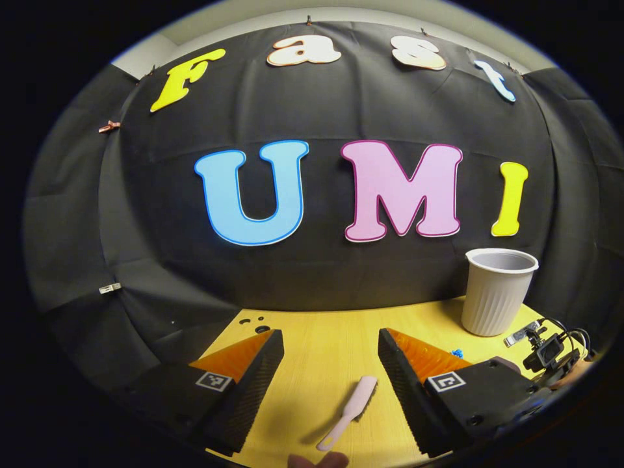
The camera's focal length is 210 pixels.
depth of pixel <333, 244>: 52.0 centimetres
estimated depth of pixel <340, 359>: 42.8 centimetres
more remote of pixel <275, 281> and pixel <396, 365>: pixel <275, 281>
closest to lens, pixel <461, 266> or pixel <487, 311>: pixel <487, 311>
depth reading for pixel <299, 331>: 55.8 centimetres
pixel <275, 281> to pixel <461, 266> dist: 56.9 centimetres
